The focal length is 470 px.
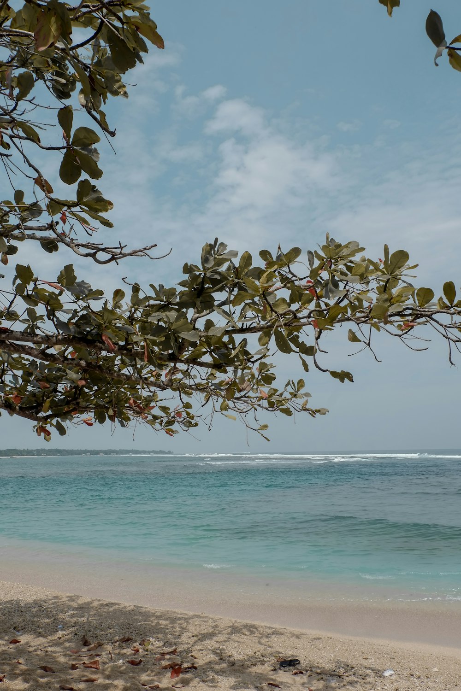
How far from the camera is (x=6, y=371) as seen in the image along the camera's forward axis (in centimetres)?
297

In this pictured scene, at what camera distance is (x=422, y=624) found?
466cm

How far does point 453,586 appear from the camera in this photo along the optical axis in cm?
593

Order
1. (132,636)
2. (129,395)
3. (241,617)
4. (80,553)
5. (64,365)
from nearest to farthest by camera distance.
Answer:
(64,365), (129,395), (132,636), (241,617), (80,553)

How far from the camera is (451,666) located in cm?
350

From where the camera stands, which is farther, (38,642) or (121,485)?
(121,485)

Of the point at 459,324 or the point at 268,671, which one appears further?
the point at 268,671

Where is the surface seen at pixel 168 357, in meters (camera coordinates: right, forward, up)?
(-0.29, 2.19, -0.05)

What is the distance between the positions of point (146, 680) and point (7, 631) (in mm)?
1616

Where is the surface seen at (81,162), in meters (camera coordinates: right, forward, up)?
(-0.40, 1.28, 0.49)

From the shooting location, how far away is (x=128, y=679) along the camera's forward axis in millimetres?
2916

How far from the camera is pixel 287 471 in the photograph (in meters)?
31.6

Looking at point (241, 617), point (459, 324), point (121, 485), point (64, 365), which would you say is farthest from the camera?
point (121, 485)

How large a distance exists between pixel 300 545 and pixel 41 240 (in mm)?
7717

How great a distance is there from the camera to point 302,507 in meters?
13.2

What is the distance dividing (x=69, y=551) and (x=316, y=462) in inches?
1703

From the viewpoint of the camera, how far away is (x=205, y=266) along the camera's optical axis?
1833mm

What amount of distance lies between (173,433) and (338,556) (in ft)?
17.2

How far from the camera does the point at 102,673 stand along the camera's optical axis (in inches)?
118

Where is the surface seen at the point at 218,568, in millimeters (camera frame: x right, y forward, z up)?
(-170, 6844, -3222)

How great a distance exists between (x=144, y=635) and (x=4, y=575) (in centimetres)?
370

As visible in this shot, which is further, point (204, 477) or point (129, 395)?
point (204, 477)

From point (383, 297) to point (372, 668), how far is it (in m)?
3.00
